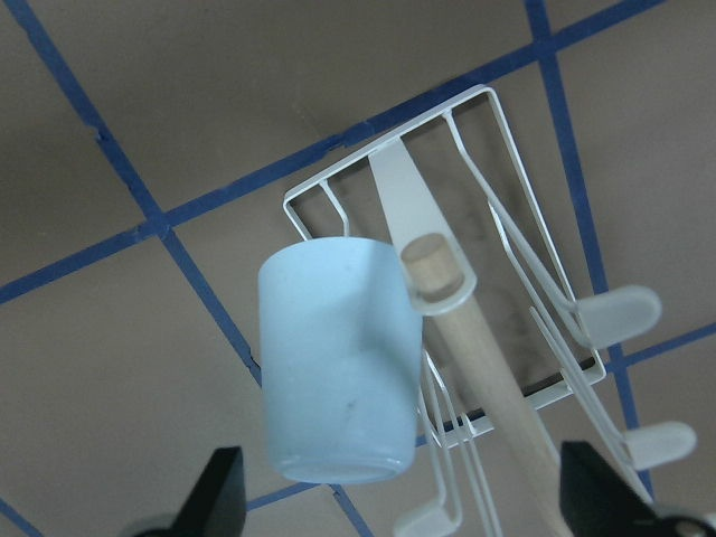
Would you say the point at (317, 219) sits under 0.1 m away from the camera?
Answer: nope
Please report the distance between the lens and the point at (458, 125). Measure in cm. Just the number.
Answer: 29.5
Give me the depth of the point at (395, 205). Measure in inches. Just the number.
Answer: 8.0
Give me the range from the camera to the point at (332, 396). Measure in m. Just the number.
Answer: 0.191
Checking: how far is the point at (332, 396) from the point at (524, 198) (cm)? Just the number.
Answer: 19.1
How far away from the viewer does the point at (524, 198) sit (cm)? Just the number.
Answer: 31.8
